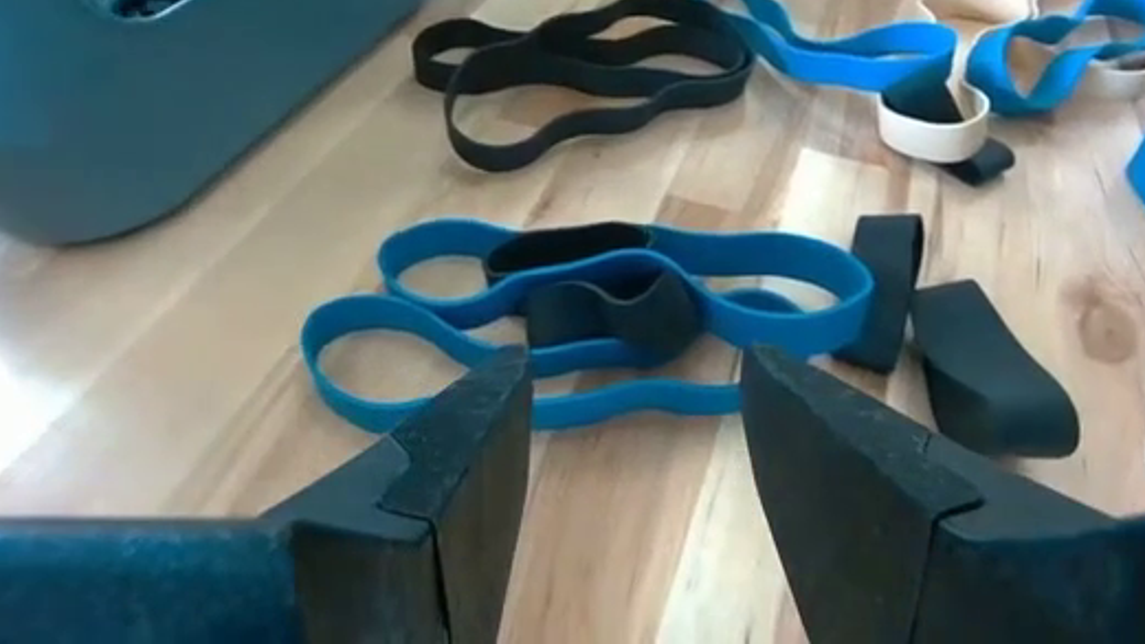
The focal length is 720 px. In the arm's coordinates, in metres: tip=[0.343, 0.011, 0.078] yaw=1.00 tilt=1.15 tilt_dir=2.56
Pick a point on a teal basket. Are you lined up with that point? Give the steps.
Teal basket: pixel (64, 115)
Going straight down, the gripper lands at: (619, 597)
Error right in the picture ~ -0.159 m
Error up in the picture ~ 0.109 m
Picture right, in the arm's axes = (cos(yaw), sin(yaw)) = (cos(1.00), sin(1.00)) = (0.540, 0.841)
Picture up, in the arm's axes = (-sin(yaw), cos(yaw)) = (-0.841, 0.540)
Move = error right * picture right + error up * picture up = -0.159 * (0.540, 0.841) + 0.109 * (-0.841, 0.540) = (-0.178, -0.075) m
New position = tip + move = (0.343, 0.011) + (-0.178, -0.075) = (0.165, -0.064) m
Length of the move = sqrt((-0.178)**2 + (-0.075)**2) = 0.193 m
Lined up (within 0.02 m)? 0.193 >= 0.02, so no
